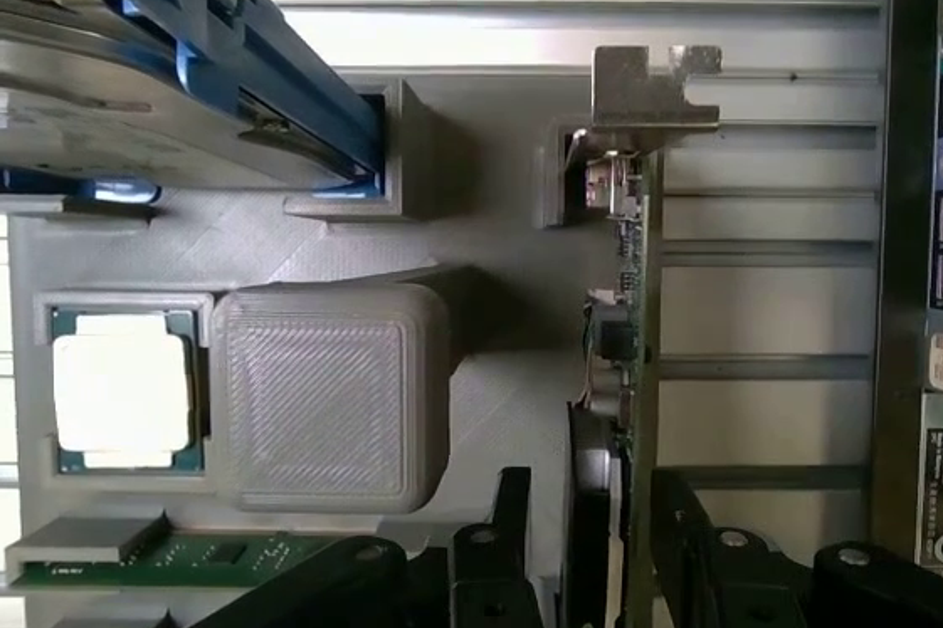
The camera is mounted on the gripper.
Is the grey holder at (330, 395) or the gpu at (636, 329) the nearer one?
The grey holder, I think.
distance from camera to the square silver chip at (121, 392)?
207 mm or so.
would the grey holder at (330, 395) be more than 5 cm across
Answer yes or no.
No.
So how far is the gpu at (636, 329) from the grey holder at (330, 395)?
Roughly 80 mm in a straight line.
